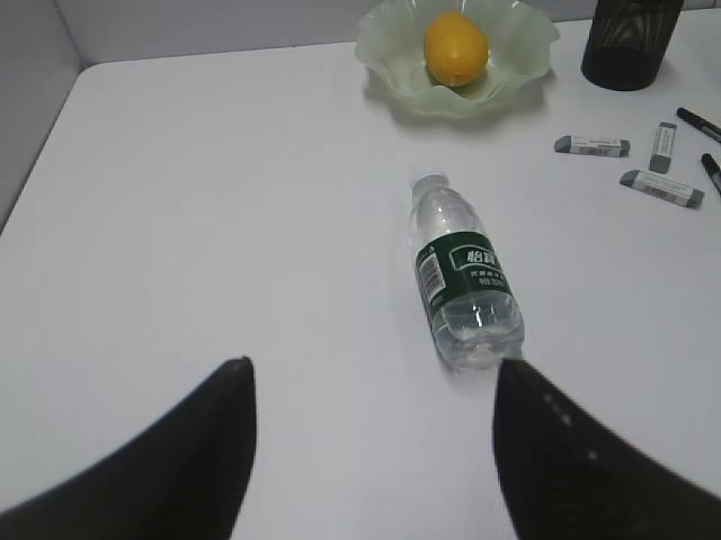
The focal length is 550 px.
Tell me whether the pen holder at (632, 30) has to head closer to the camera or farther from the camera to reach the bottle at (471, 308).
Closer.
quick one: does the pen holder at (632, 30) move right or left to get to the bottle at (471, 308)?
Left.
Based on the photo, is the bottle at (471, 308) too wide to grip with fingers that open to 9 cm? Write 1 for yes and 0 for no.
0
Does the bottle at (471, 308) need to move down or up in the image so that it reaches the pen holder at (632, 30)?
Up.
